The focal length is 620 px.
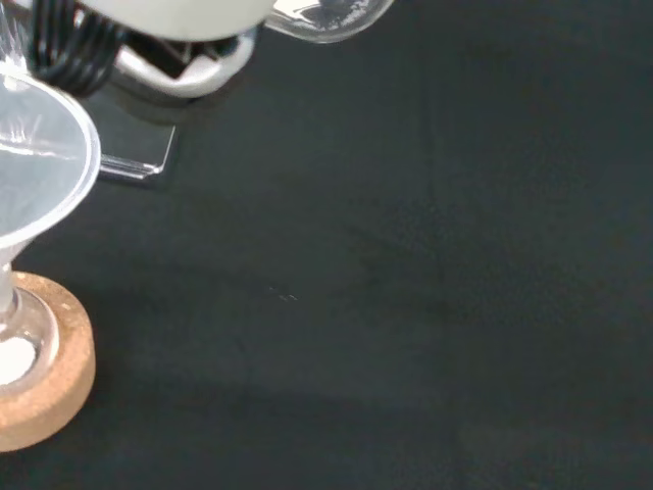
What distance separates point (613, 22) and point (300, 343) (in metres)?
0.52

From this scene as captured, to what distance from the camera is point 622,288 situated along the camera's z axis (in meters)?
0.44

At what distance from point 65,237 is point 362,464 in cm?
21.1

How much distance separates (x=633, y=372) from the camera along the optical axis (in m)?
0.40

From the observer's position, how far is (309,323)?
365mm

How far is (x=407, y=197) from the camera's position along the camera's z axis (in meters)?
0.44

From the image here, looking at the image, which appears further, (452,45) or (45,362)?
(452,45)

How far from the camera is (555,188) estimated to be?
48.3cm

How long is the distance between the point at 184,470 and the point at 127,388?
5.2cm

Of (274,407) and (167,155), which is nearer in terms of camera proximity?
(274,407)

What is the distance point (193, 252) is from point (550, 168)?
29.0 cm

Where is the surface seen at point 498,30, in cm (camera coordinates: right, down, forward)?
(16.1, -20.6, 60.0)

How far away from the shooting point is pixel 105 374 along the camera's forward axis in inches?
12.68

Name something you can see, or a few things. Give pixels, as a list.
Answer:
- weighing funnel (327, 15)

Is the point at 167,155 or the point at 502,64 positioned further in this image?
the point at 502,64

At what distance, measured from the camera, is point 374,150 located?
46.4cm

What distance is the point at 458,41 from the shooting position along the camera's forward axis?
1.885 ft

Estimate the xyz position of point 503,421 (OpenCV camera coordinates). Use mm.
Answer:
(99, 99, 356)
